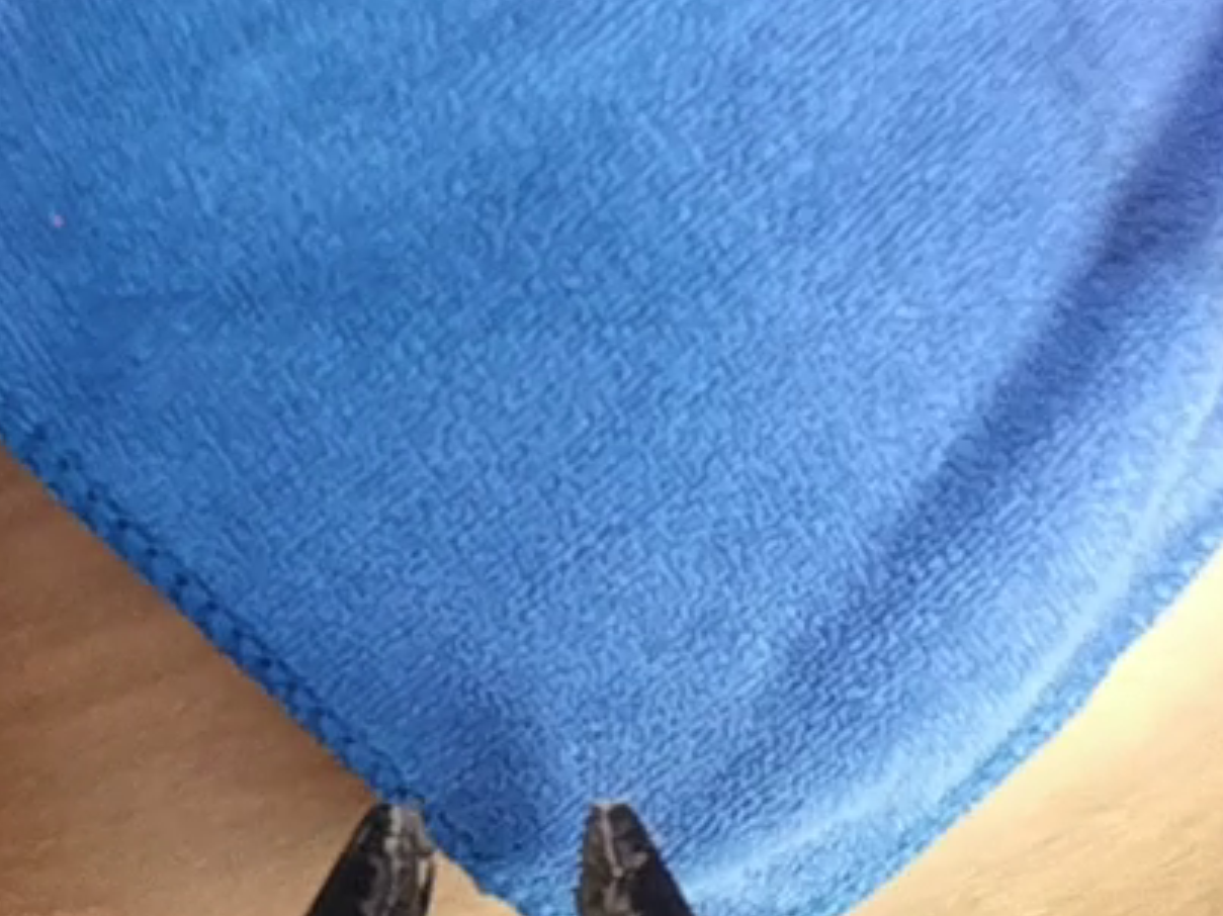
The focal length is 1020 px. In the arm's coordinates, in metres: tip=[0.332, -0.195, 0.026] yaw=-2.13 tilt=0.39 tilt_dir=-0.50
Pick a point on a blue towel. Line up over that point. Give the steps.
Blue towel: pixel (675, 204)
Spot straight below the gripper: (500, 792)
Offset right in the image ≈ 0.017 m
Offset up in the image ≈ 0.065 m
Image right, in the arm's axes = (cos(yaw), sin(yaw)) = (cos(-2.13), sin(-2.13)) = (-0.531, -0.848)
Image up, in the arm's axes = (-sin(yaw), cos(yaw)) = (0.848, -0.531)
Move = offset right * image right + offset up * image up = 0.017 * (-0.531, -0.848) + 0.065 * (0.848, -0.531) = (0.046, -0.049) m
Goal = tip + move = (0.332, -0.195) + (0.046, -0.049) = (0.378, -0.244) m
Length of the move = sqrt(0.046^2 + (-0.049)^2) = 0.067 m
Lined up already (within 0.02 m)? 0.067 >= 0.02, so no
